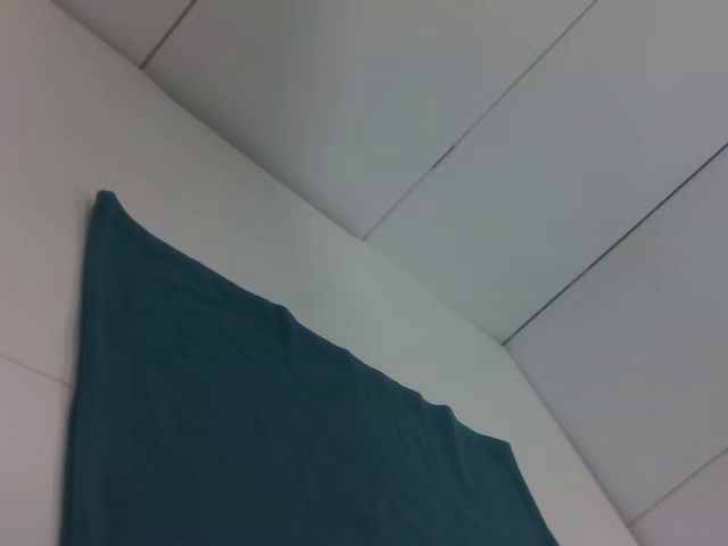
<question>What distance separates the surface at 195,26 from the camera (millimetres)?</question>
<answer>838 millimetres</answer>
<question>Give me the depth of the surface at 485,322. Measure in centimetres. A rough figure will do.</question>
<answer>124 centimetres</answer>
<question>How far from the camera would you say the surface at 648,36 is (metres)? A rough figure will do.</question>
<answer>1.01 metres</answer>
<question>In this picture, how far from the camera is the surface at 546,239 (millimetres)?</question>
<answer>1170 millimetres</answer>
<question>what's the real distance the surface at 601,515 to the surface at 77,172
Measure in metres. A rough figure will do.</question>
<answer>0.77 metres</answer>
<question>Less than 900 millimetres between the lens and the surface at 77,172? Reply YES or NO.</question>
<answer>YES</answer>
